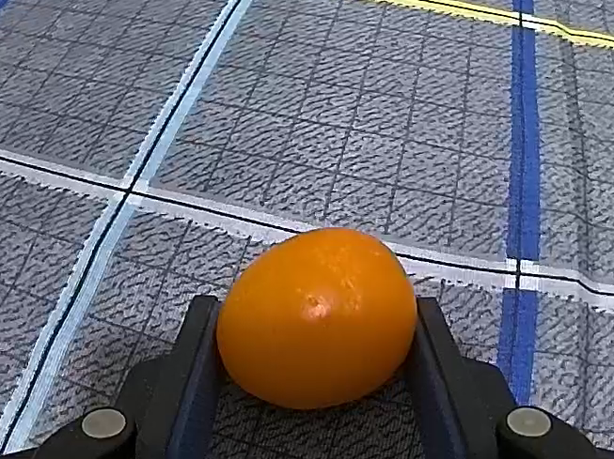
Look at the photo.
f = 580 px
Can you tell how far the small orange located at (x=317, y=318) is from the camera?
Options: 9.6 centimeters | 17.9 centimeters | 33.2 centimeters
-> 9.6 centimeters
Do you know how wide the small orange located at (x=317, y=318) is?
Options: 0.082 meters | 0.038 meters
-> 0.038 meters
